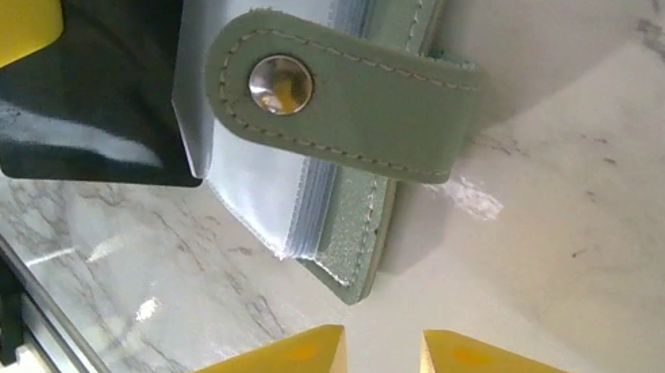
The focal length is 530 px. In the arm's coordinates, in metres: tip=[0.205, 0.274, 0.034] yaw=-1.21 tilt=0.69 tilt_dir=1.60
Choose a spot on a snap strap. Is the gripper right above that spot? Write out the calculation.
Snap strap: pixel (341, 111)
Where the gripper would land: (457, 299)
Offset right in the picture ≈ -0.001 m
Offset up in the picture ≈ 0.043 m
Picture right, in the arm's axes = (cos(yaw), sin(yaw)) = (cos(-1.21), sin(-1.21)) = (0.353, -0.936)
Picture up, in the arm's axes = (-sin(yaw), cos(yaw)) = (0.936, 0.353)
Move = offset right * picture right + offset up * picture up = -0.001 * (0.353, -0.936) + 0.043 * (0.936, 0.353) = (0.040, 0.016) m
New position = tip + move = (0.205, 0.274) + (0.040, 0.016) = (0.245, 0.290) m
Length of the move = sqrt(0.040^2 + 0.016^2) = 0.043 m
Lined up (within 0.02 m)? 0.043 >= 0.02, so no
